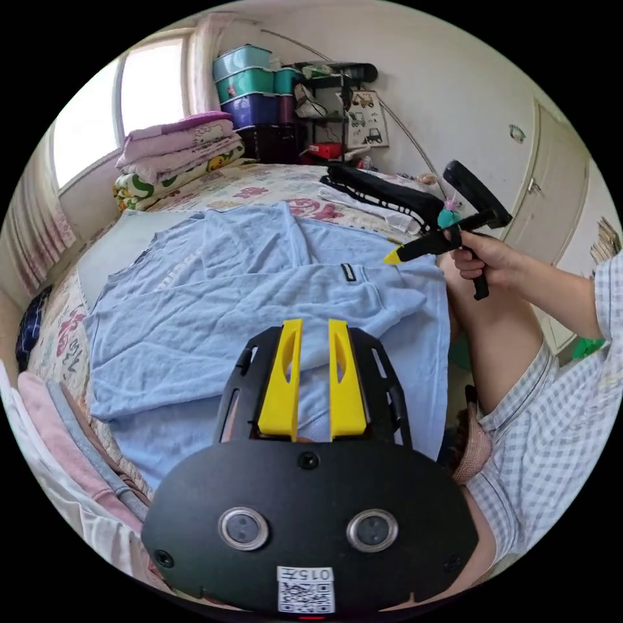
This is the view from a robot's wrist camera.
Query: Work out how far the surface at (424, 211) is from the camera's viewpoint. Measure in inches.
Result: 18.7 in
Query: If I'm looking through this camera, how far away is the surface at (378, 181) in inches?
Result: 21.8 in
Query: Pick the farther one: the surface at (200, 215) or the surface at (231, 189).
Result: The surface at (231, 189)
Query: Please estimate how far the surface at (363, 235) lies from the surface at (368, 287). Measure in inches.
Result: 8.9 in
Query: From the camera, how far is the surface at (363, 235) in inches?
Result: 16.6 in
